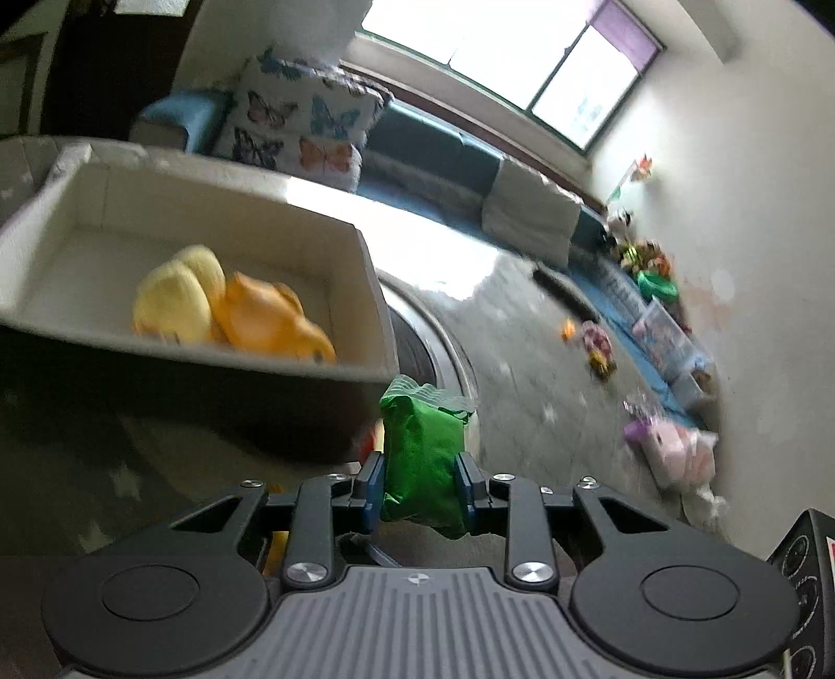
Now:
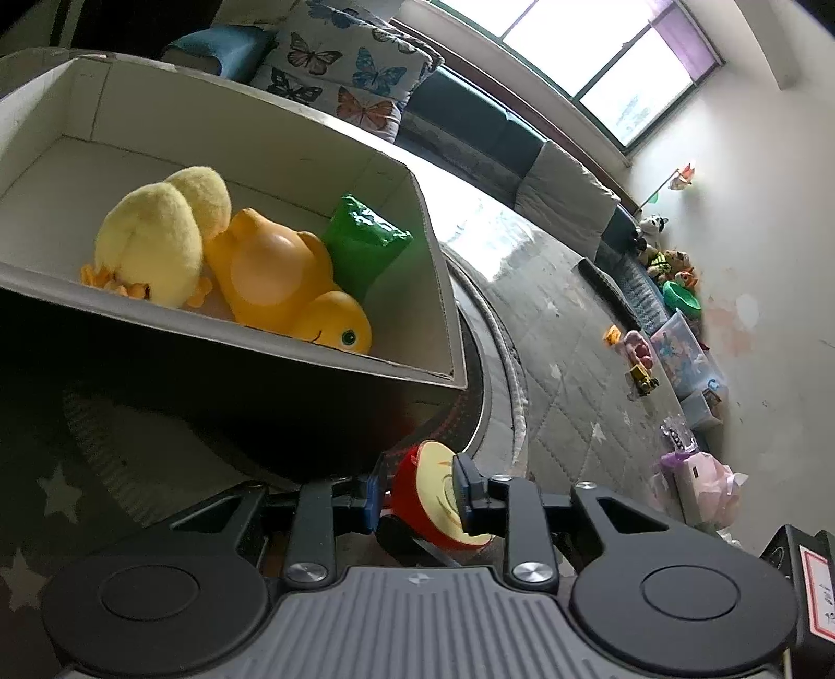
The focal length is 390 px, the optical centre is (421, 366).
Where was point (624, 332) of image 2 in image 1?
[580, 327]
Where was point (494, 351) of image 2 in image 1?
[446, 357]
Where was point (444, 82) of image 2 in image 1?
[398, 117]
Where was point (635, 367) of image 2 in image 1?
[592, 356]
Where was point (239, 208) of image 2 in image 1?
[229, 275]
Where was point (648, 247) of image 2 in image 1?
[618, 242]
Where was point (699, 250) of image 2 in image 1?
[667, 236]
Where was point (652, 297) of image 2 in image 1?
[628, 291]
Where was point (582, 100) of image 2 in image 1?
[534, 110]
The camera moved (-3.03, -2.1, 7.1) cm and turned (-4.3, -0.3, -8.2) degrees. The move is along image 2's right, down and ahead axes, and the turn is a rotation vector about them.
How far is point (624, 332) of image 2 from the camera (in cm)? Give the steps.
In image 1: (580, 327)
Lens distortion: too large to triangulate
Estimated depth ~ 57.3 cm
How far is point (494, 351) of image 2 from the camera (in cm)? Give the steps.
In image 1: (446, 357)
Lens distortion: small
With the camera's turn undone = (446, 357) rotated by (4.3, 0.3, 8.2) degrees = (451, 332)
Shift in x = 451 - 494 = -43 px
Pixels from centre = 451 - 421 = 30 px
Depth = (focal length * move right - pixels from centre * move ahead) / shift = (390 * (-3.03) - 30 * 7.1) / (-43) = (-1181.7 - 213) / (-43) = -1394.7 / (-43) = 32.4 cm
